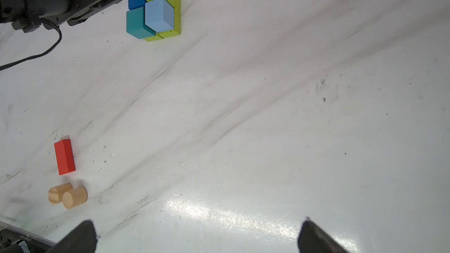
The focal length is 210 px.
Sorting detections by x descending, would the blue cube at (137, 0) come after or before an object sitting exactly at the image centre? after
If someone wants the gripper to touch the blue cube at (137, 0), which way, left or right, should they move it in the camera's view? left
